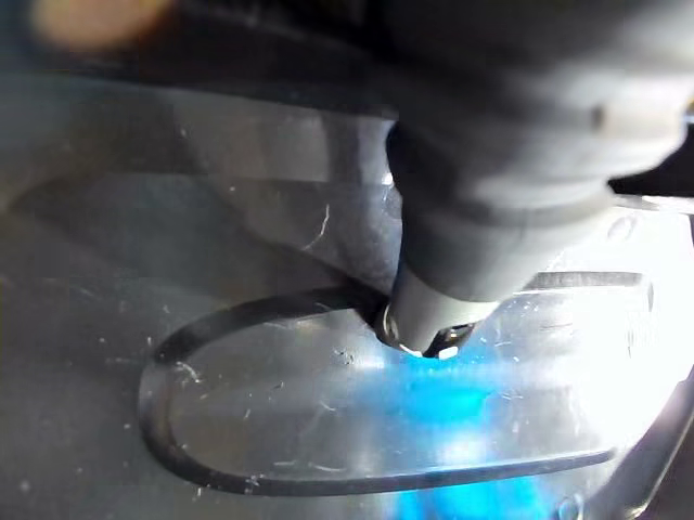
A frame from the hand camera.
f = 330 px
Comparing point column 365, row 121 with point column 399, row 374, the object at greater depth is point column 399, row 374.
Measured from the camera, point column 350, row 381 is 13.4 centimeters away.
Straight-line distance, point column 399, row 374 to point column 426, row 159: 9.9 centimeters.
Taking point column 426, row 159 as the reference, point column 593, row 251 is farther away by 7.3 centimeters.
